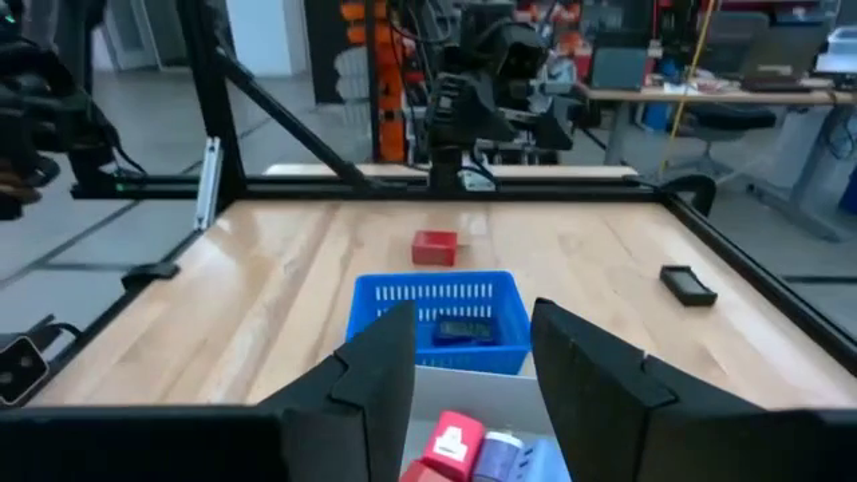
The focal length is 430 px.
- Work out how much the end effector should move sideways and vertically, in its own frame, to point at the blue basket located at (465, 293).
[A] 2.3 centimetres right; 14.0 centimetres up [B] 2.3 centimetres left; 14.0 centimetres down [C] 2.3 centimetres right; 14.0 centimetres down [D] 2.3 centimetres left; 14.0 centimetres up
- C
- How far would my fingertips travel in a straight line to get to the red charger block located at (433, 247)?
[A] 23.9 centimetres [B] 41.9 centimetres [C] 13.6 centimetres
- B
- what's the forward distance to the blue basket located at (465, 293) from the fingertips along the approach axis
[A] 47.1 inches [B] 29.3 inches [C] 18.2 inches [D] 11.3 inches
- D
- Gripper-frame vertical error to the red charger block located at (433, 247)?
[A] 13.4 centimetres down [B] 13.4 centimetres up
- A
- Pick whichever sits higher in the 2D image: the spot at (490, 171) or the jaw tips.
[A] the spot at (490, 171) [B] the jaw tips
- A
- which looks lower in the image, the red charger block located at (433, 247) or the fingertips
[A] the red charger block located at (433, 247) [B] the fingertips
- B
